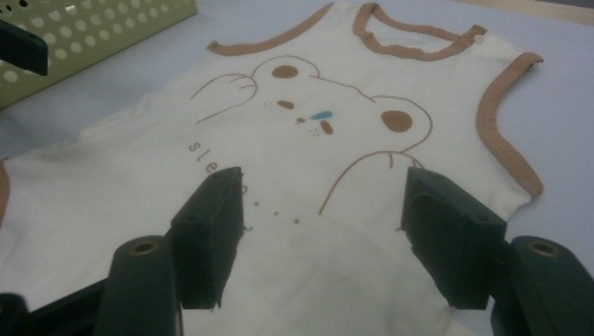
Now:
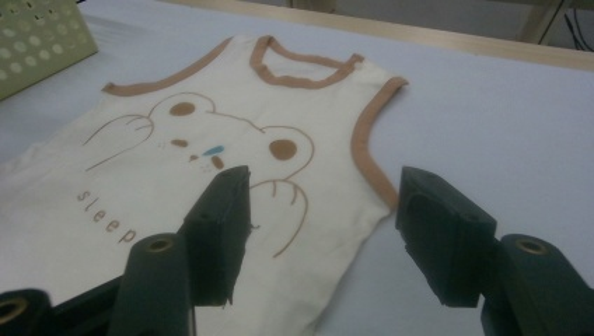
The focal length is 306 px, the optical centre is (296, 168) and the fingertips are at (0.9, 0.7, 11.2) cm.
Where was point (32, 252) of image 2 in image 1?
[152, 194]
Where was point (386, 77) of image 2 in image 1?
[516, 52]
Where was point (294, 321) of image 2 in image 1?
[428, 300]
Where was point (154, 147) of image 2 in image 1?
[260, 106]
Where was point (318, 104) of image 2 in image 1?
[434, 76]
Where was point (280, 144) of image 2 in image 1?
[393, 115]
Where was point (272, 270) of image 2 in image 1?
[395, 245]
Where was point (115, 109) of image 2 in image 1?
[219, 68]
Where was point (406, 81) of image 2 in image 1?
[541, 59]
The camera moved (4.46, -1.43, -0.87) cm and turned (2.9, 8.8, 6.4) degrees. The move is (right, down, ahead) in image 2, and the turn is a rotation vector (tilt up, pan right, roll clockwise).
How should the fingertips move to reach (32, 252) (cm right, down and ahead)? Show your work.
In image 1: (152, 194)
Lens distortion: small
Corrected for the turn = (152, 194) rotated by (-2.9, -8.8, -6.4) degrees = (94, 233)
Shift in x = 94 − 32 = 62 px
Pixels from centre = 94 − 296 = -202 px
Depth = (focal length × move right − pixels from centre × move ahead) ÷ shift = (306 × 4.46 − (-202) × (-0.87)) ÷ 62 = (1364.76 − 175.74) ÷ 62 = 1189.02 ÷ 62 = 19.2 cm
Right of the camera ≈ -16.8 cm
Down from the camera ≈ 5.4 cm
Offset = (right, down, depth) − fingertips = (-16.8, 5.4, 19.2) − (0.9, 0.7, 11.2) = (-17.7, 4.7, 8.0) cm
Between the fingers? no
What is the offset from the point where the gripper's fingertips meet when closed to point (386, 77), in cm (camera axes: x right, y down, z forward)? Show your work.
In image 1: (516, 52)
Lens distortion: small
Corrected for the turn = (516, 52) rotated by (-2.9, -8.8, -6.4) degrees = (437, 60)
Shift in x = 437 − 386 = 51 px
Pixels from centre = 437 − 296 = 141 px
Depth = (focal length × move right − pixels from centre × move ahead) ÷ shift = (306 × 4.46 − 141 × (-0.87)) ÷ 51 = (1364.76 − (-122.67)) ÷ 51 = 1487.43 ÷ 51 = 29.2 cm
Right of the camera = (x − centre x) × depth ÷ focal length = (386 − 296) × 29.2 ÷ 306 = 8.6 cm
Down from the camera = (y − centre y) × depth ÷ focal length = (77 − 168) × 29.2 ÷ 306 = -8.7 cm
Offset = (right, down, depth) − fingertips = (8.6, -8.7, 29.2) − (0.9, 0.7, 11.2) = (7.7, -9.4, 18.0) cm
Between the fingers? no
